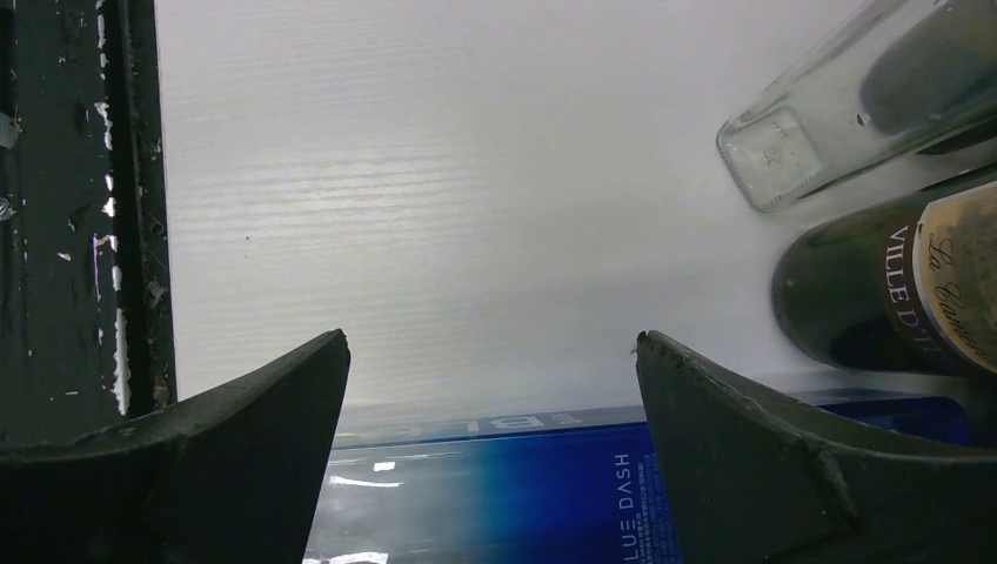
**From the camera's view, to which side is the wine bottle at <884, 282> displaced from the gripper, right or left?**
right

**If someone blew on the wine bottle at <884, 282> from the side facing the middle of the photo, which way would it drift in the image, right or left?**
right

